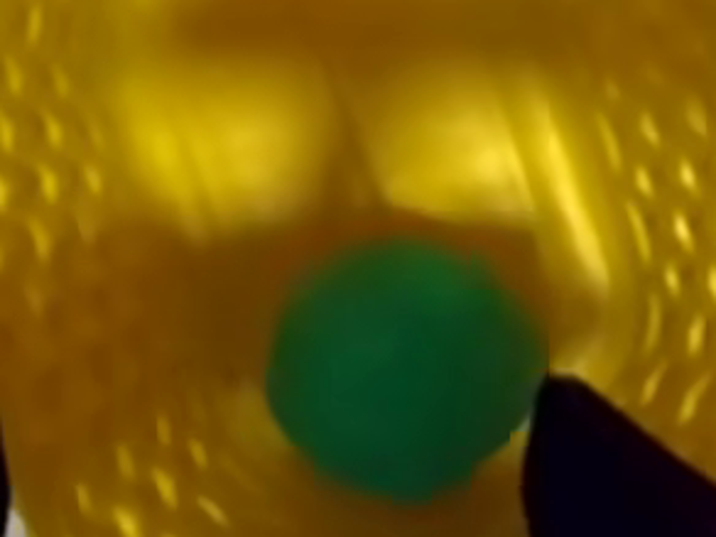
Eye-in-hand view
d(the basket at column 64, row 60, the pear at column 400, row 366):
13 centimeters.
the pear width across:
6 centimeters.
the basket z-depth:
26 centimeters.
